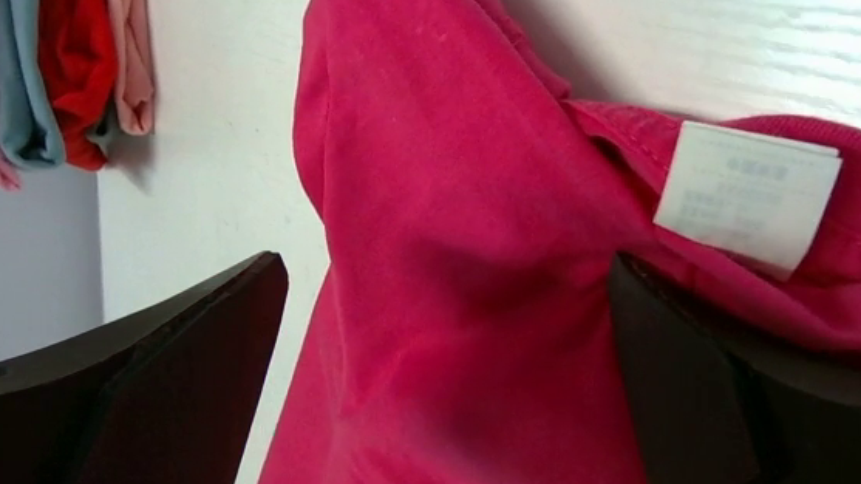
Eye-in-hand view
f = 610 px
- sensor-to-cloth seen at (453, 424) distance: 14.7 cm
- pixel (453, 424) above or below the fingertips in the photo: below
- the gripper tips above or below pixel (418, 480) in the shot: above
